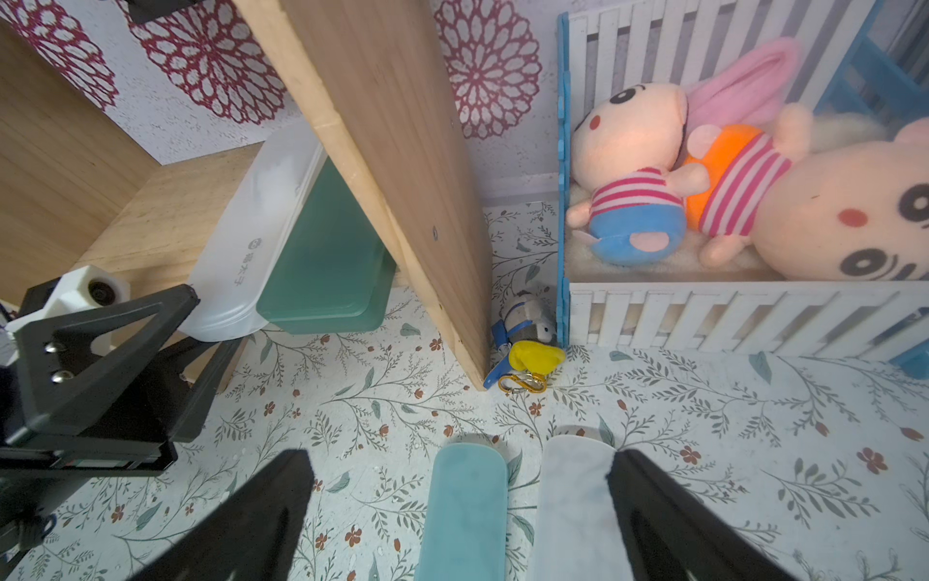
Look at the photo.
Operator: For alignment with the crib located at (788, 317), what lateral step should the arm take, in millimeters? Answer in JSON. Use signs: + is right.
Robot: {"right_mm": 269}
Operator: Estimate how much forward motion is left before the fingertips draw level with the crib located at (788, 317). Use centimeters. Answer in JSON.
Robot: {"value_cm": 16.7}
